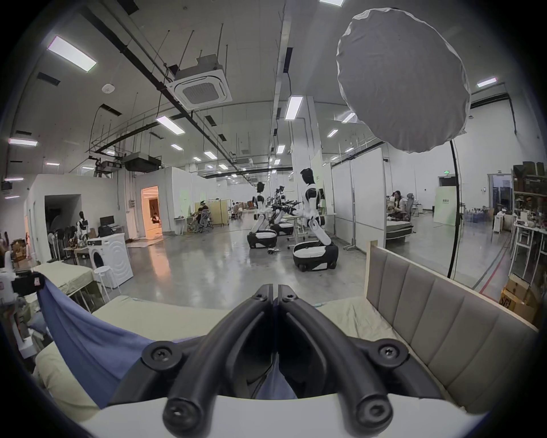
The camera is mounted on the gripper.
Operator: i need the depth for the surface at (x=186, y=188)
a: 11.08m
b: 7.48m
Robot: b
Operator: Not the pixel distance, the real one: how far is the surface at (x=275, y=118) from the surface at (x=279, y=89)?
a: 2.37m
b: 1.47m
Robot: a
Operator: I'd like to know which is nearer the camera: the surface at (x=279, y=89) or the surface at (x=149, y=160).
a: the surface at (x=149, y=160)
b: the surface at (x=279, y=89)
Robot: b
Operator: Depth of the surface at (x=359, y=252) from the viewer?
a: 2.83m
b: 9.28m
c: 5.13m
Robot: a
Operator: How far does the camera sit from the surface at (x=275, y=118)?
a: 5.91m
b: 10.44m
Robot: a
